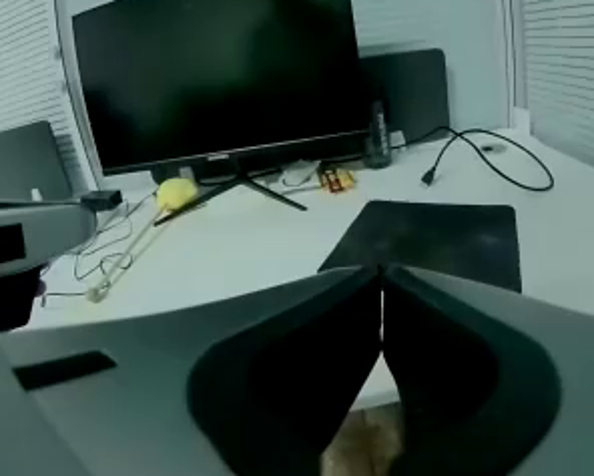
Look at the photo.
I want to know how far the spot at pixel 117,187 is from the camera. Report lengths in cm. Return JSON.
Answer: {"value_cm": 83.7}
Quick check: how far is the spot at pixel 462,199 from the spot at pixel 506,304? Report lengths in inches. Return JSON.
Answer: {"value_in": 18.0}
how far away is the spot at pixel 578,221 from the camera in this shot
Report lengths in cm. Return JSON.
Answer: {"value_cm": 32.9}
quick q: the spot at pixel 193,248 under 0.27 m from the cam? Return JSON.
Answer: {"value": false}
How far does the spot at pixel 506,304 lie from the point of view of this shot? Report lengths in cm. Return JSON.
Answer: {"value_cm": 7.2}
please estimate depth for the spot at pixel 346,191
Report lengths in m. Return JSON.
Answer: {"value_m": 0.591}
